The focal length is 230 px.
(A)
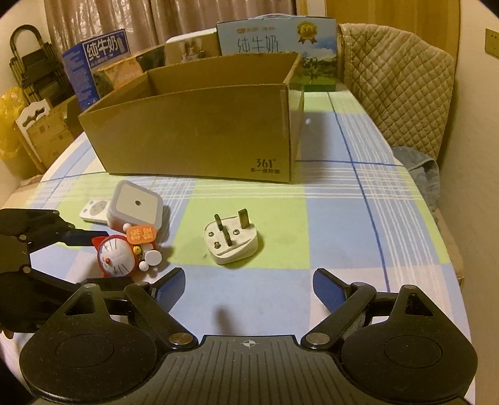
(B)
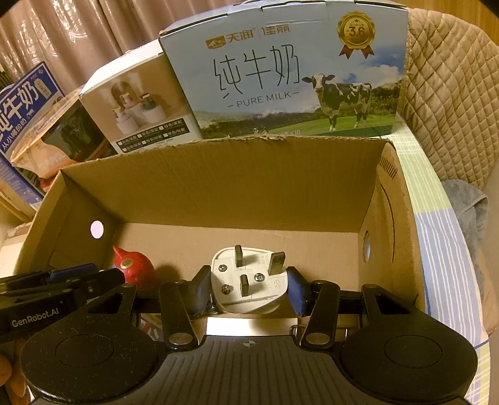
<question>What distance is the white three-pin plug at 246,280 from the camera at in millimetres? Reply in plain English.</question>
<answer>It's roughly 121mm from the lens.</answer>
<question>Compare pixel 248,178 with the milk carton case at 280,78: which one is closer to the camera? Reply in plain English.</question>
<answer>Closer: pixel 248,178</answer>
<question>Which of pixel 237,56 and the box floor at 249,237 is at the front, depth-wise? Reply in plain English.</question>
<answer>Going with pixel 237,56.</answer>
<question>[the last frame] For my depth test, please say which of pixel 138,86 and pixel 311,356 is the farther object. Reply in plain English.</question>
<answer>Pixel 138,86 sits farther back.</answer>
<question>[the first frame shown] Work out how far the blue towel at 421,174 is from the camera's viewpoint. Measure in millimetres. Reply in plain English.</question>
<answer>About 571mm from the camera.</answer>
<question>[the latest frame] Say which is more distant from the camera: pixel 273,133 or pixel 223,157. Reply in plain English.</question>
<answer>Probably pixel 273,133.</answer>
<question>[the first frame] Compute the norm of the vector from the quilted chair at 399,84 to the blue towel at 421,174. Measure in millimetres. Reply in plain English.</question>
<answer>Roughly 285mm in a straight line.</answer>
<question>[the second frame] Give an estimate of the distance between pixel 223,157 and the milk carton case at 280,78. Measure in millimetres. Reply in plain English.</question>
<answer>That's roughly 130mm.</answer>
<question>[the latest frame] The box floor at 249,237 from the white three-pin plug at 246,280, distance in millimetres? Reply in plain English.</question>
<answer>Close to 135mm.</answer>
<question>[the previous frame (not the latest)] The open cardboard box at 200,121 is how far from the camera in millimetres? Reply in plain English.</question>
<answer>Approximately 251mm.</answer>
